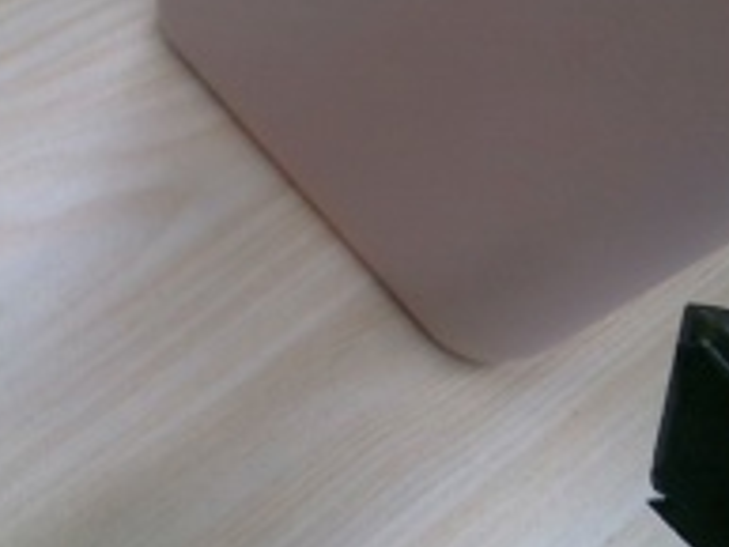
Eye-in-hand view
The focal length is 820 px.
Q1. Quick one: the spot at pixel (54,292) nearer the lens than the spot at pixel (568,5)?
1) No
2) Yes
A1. 1) No

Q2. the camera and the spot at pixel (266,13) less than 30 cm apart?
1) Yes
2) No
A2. 1) Yes

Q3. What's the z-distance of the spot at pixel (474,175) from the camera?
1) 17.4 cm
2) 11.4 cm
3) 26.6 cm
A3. 1) 17.4 cm

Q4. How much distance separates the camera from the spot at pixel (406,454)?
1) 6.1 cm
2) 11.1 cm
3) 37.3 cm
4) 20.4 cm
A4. 4) 20.4 cm

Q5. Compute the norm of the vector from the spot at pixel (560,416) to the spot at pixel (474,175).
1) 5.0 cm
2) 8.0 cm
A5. 2) 8.0 cm

